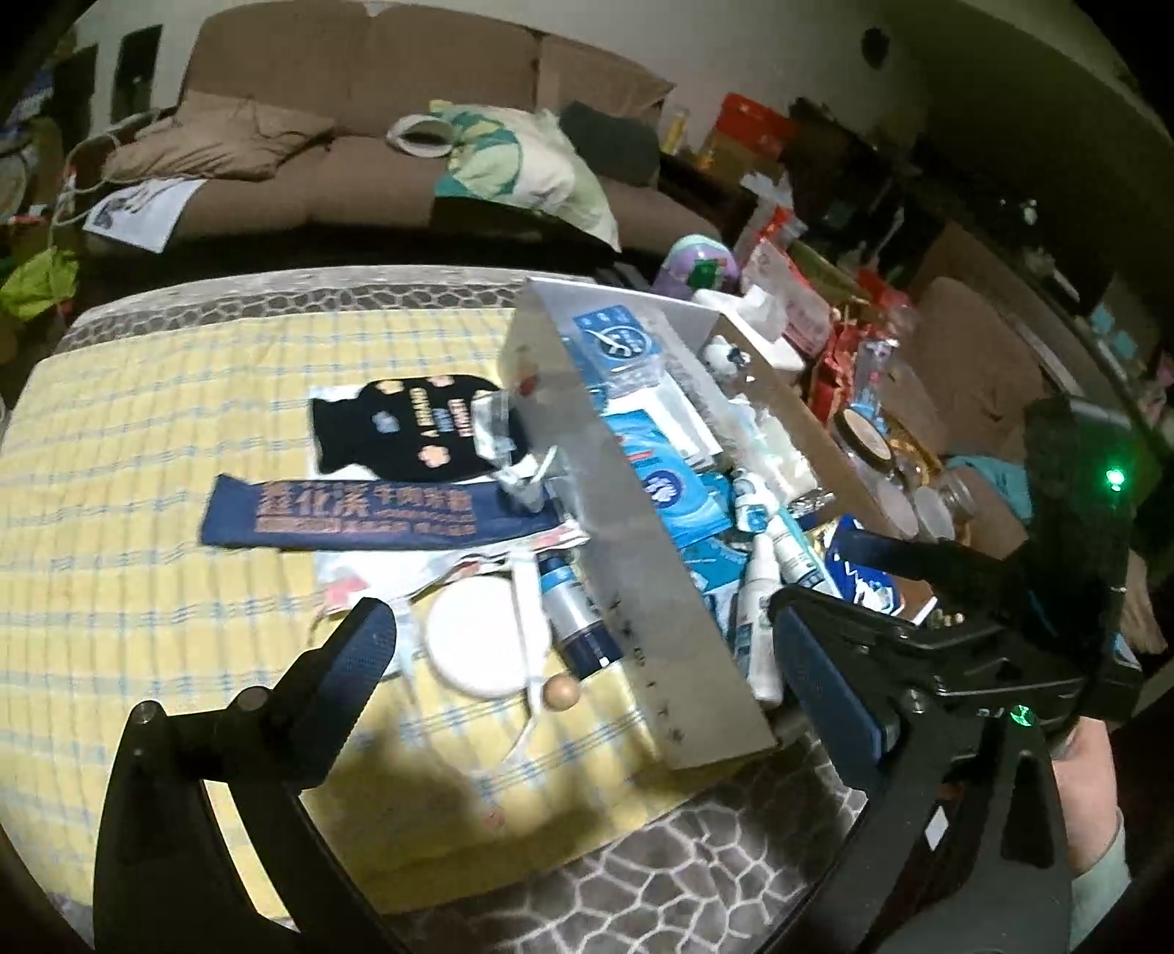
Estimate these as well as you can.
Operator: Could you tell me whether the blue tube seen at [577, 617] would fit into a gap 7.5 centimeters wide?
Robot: yep
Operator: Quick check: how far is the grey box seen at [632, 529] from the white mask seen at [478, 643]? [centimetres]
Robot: 11.5
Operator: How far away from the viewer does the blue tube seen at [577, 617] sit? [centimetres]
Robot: 28.0
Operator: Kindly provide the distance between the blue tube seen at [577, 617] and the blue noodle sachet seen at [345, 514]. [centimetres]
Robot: 17.0
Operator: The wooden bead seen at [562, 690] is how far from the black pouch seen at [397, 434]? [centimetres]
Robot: 22.4
